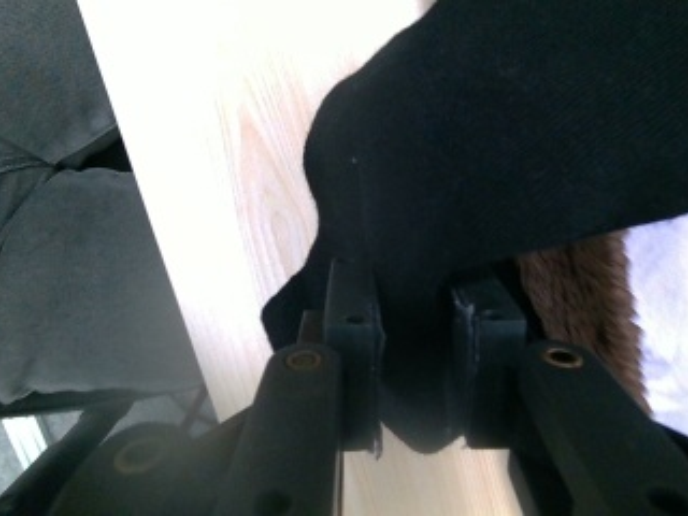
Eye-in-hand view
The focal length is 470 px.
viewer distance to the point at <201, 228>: 27.0 cm
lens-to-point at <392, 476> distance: 28.5 cm
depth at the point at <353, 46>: 24.0 cm
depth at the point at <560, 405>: 5.9 cm
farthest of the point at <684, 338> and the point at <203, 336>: the point at <203, 336>
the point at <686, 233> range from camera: 22.1 cm
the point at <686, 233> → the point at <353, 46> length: 19.0 cm
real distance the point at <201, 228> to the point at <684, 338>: 26.5 cm
